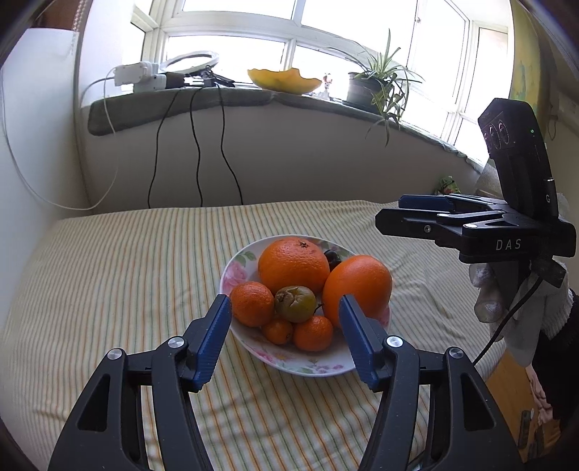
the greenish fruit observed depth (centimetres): 17.1
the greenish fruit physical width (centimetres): 3.6
